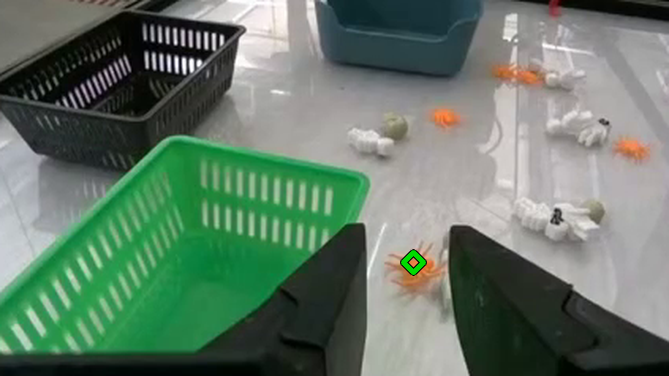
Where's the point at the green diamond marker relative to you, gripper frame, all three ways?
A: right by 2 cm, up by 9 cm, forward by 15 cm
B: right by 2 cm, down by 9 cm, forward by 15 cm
B
